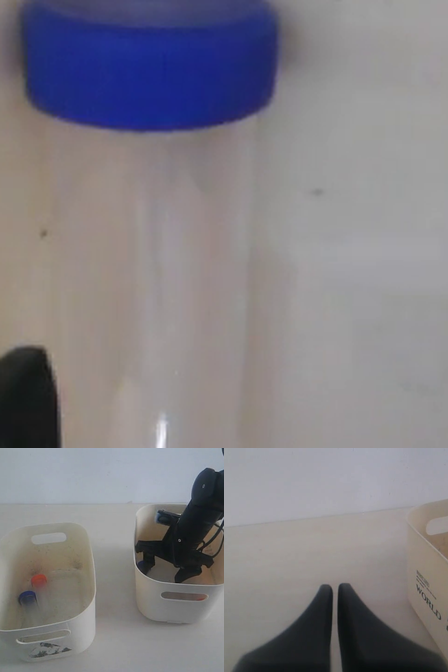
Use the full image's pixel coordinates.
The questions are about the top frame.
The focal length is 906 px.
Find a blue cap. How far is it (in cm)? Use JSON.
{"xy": [148, 52], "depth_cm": 11.1}
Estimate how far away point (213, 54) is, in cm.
11.5
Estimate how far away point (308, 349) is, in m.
0.150
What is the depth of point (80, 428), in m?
0.160
